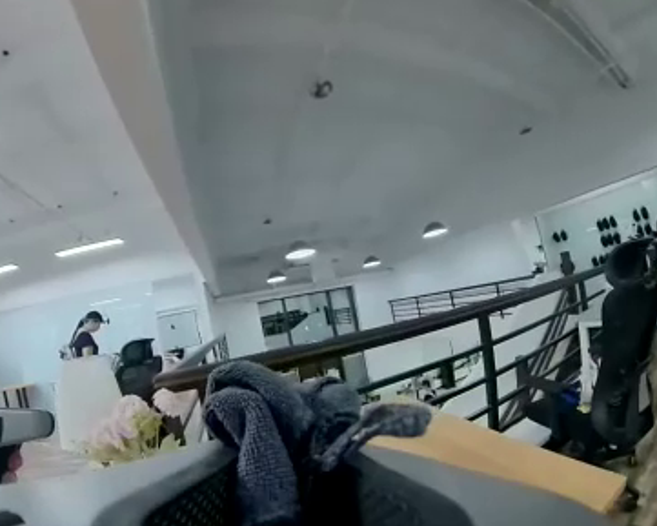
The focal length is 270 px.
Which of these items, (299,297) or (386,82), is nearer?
(386,82)

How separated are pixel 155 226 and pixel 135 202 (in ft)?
2.531

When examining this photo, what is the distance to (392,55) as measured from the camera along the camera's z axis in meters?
2.429

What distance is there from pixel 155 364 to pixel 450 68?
395.2cm

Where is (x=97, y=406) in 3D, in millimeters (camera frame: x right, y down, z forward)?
(-415, 252, 351)

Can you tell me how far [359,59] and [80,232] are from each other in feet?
16.531

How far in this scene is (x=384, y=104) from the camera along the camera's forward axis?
3.120m

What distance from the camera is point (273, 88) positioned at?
2563 mm

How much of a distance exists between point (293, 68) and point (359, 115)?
1.090 m

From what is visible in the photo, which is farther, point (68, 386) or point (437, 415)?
point (437, 415)

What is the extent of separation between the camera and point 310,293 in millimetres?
7770

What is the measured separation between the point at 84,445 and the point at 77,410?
0.086m

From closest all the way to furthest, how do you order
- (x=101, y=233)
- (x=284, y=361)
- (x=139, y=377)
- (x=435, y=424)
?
1. (x=435, y=424)
2. (x=284, y=361)
3. (x=139, y=377)
4. (x=101, y=233)

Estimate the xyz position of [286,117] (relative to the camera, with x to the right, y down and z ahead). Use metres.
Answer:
(-0.443, -1.681, 3.009)

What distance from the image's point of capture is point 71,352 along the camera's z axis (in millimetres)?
1970

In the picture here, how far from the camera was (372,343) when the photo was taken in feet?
3.564

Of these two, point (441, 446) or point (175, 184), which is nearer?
point (441, 446)

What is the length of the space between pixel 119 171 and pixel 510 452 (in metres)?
4.433

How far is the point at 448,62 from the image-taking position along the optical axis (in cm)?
258.4

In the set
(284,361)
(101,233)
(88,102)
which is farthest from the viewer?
(101,233)

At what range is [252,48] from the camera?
205.5 centimetres

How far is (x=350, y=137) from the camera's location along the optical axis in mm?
3605

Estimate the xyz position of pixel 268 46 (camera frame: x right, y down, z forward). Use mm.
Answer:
(-459, -1895, 2081)
